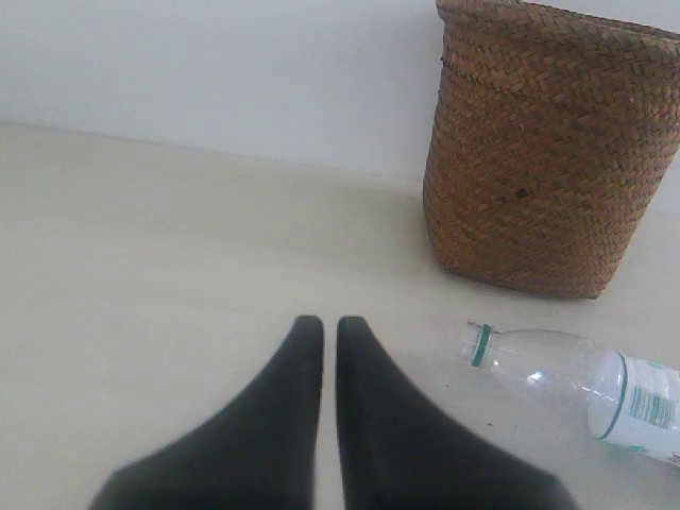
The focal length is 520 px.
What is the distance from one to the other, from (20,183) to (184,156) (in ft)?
0.606

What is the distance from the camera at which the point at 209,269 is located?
0.474 metres

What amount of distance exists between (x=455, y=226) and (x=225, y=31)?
359 millimetres

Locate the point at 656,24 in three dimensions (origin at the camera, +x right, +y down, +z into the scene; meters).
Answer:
(0.353, -0.229, 0.586)

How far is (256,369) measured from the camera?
14.89 inches

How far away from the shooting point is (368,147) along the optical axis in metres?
0.690

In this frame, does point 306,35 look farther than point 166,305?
Yes

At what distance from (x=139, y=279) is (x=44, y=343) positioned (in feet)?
0.301

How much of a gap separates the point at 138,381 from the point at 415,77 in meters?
0.463

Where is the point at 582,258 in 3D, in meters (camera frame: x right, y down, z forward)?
(0.218, 0.024, 0.468)

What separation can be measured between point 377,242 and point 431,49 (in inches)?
9.63

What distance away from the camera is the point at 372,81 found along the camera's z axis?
64.2 cm

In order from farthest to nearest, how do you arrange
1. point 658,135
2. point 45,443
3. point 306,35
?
point 306,35 > point 658,135 > point 45,443

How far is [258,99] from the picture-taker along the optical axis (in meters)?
0.663

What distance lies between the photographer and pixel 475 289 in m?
0.497

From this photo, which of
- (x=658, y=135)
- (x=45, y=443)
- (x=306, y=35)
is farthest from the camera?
(x=306, y=35)

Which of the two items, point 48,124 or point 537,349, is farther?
point 48,124

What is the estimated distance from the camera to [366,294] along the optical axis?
0.470 metres

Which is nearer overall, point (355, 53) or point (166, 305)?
point (166, 305)

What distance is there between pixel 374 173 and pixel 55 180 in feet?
1.251

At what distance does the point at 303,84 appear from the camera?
65.0 cm

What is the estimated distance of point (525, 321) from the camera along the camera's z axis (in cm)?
46.4

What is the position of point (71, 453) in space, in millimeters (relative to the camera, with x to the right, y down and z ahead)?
(-154, 128, 306)
